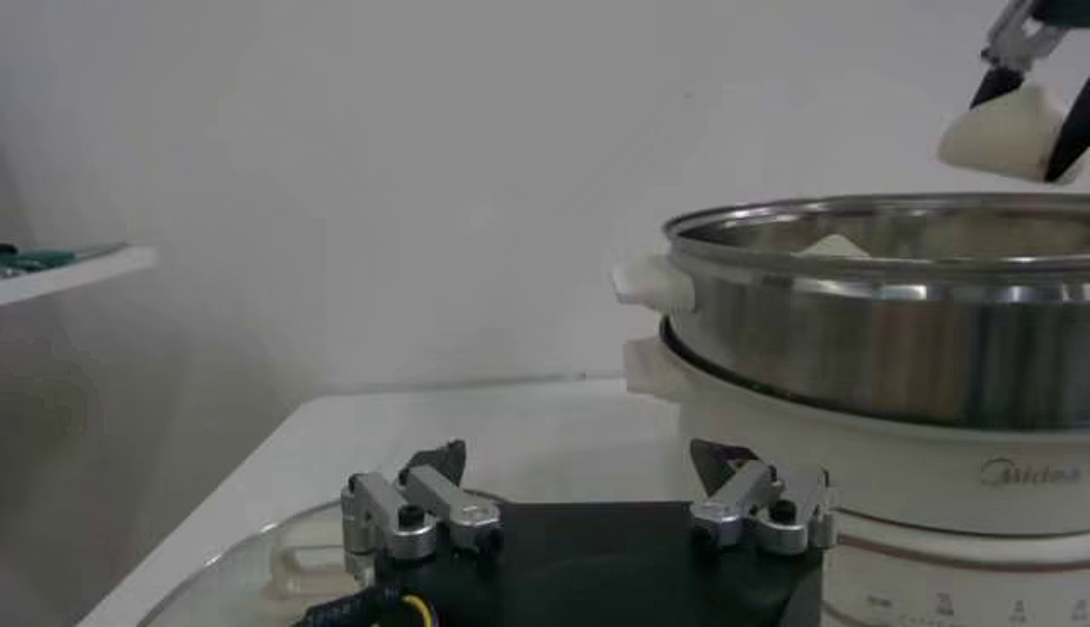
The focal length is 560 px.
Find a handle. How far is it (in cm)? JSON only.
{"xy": [653, 287], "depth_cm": 33.2}
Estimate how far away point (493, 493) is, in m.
0.482
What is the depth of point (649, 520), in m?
0.166
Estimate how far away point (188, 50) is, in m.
0.623
